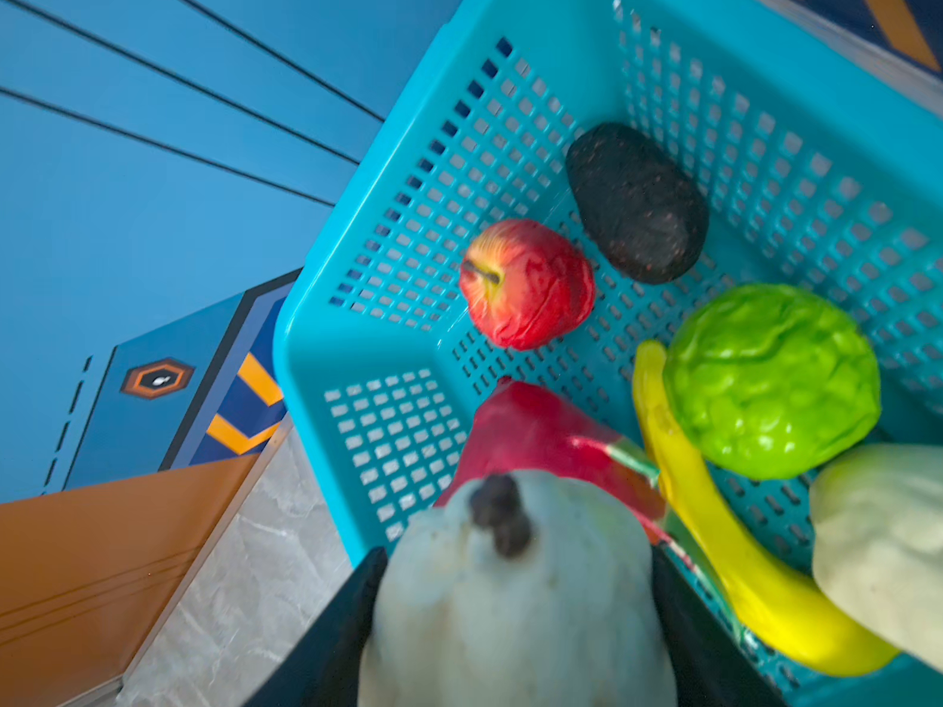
<question>Horizontally in the image, is the banana near (x=732, y=567) on the left or the right of the red apple near (x=527, y=285)?</question>
<answer>right</answer>
<question>If the robot picked up the teal basket near (x=887, y=207), would it need to carry it left or right to reach the banana near (x=732, y=567)?</question>
<answer>left</answer>
<question>Given a maximum jaw aperture of 4 cm, is the red apple near (x=527, y=285) too wide to be grasped between the jaws? Answer yes or no.</question>
<answer>yes</answer>
<question>In image coordinates, is the cream lumpy fruit near (x=516, y=610) located right or left of the banana near (x=732, y=567)?</question>
<answer>left</answer>
